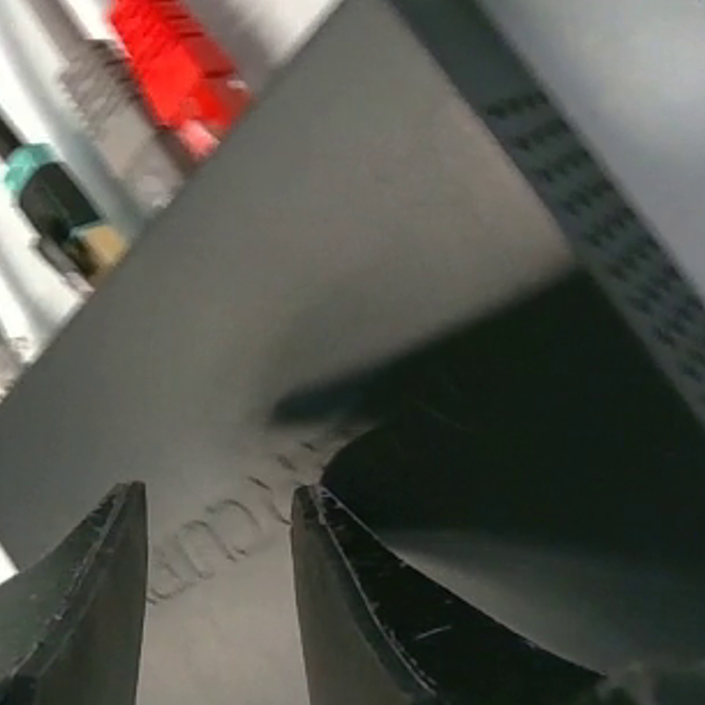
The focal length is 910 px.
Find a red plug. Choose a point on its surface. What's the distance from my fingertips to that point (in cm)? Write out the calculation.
Where the fingertips would meet: pixel (220, 502), depth: about 14.9 cm
Red plug: pixel (188, 82), depth: about 14.8 cm
Ahead = object depth - fingertip depth = 14.8 - 14.9 = -0.1 cm
Right of the fingertips: about -0.5 cm
Down from the fingertips: about -6.9 cm
Straight-line distance = sqrt(ahead^2 + right^2 + down^2) = sqrt((-0.1)^2 + (-0.5)^2 + (-6.9)^2) = 6.9 cm
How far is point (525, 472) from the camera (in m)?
0.13
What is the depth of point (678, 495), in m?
0.11
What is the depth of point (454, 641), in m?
0.08
